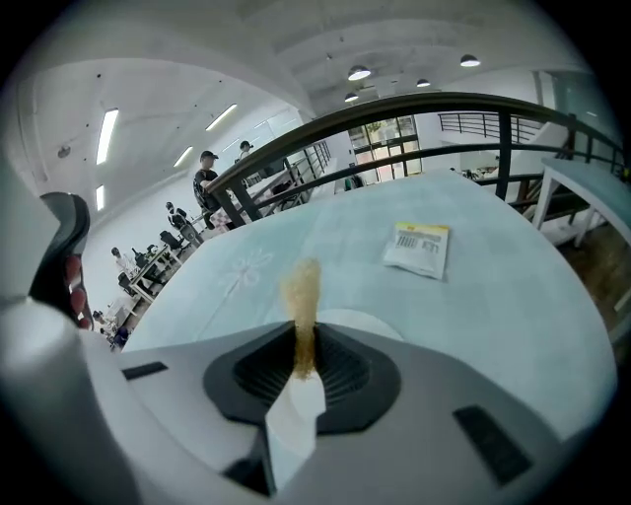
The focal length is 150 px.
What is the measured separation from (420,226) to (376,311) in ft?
0.571

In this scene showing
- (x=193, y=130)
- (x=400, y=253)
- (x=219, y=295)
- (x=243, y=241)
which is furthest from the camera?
(x=193, y=130)

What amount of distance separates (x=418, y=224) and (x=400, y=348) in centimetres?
24.6

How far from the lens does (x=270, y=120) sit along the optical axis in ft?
12.034

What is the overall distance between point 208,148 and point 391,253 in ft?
20.754

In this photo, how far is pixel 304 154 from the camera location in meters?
2.819

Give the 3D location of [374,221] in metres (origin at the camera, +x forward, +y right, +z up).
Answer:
(0.294, 0.136, 0.058)

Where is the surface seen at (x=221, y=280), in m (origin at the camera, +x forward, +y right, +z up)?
(0.357, -0.233, -0.084)

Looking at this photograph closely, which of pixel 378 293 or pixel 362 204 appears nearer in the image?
pixel 378 293

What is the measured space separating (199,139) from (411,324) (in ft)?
20.691

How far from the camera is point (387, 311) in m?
0.154

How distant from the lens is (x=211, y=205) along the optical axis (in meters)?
2.008

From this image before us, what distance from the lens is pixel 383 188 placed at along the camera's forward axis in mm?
390

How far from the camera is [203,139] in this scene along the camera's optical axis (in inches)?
143.50

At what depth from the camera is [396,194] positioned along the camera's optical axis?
336mm

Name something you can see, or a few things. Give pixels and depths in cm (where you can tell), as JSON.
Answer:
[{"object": "sponge", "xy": [301, 296], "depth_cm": 9.5}, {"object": "railing", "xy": [444, 123]}]

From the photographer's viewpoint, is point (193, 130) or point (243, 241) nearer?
point (243, 241)

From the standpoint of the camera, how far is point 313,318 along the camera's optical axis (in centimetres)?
9.1
